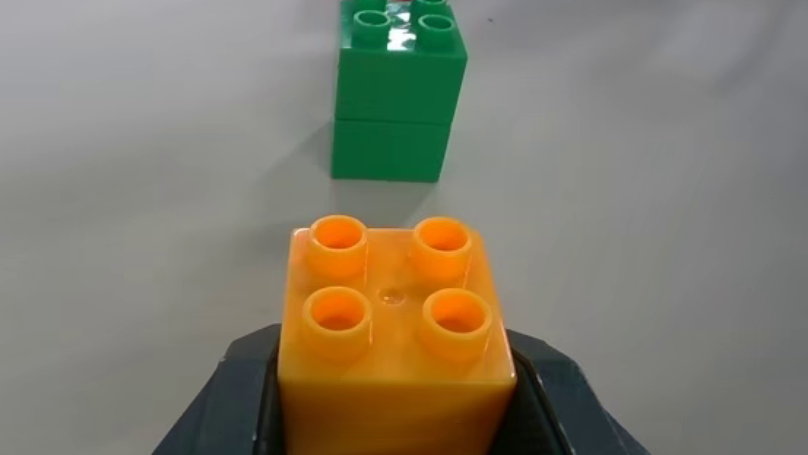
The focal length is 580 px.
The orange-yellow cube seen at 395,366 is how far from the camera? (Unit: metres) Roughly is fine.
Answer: about 0.08 meters
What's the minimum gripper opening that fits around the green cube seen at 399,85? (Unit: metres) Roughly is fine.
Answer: about 0.03 meters
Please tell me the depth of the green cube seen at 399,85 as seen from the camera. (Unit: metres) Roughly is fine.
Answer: about 0.15 meters
